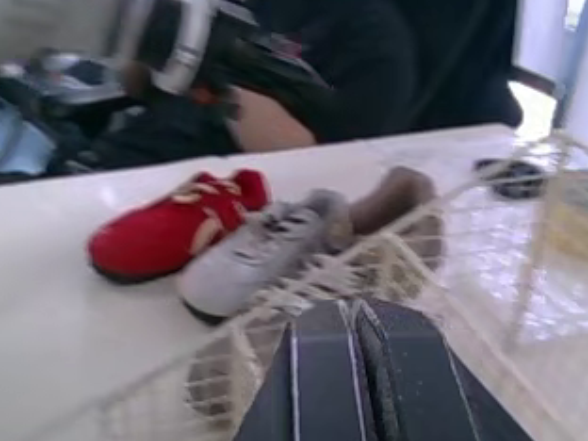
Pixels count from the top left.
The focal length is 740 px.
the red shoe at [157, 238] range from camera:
0.61 meters
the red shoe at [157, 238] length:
0.16 meters
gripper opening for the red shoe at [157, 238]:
0.06 meters
